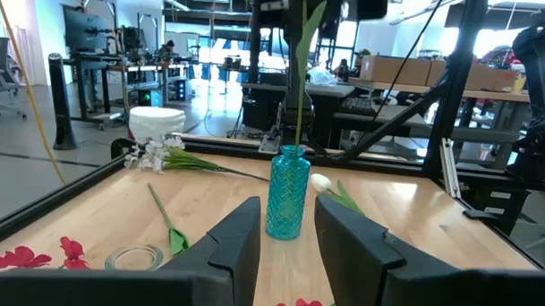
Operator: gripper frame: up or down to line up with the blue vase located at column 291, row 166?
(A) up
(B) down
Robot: B
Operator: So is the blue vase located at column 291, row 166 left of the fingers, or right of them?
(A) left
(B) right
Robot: B
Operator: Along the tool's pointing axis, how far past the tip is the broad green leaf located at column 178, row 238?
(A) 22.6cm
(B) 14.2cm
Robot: A
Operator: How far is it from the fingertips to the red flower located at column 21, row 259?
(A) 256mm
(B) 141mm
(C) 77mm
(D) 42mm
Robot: A
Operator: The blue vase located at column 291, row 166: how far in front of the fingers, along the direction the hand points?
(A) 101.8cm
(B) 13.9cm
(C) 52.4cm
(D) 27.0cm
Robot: D
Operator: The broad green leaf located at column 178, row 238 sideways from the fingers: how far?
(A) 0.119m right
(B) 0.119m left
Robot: B
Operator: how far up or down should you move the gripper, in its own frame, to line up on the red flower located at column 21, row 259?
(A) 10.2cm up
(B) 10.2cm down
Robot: B
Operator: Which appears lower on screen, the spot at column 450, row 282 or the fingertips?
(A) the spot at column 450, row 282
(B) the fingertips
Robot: A
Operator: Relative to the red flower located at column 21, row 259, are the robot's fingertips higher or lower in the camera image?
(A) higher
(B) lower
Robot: A
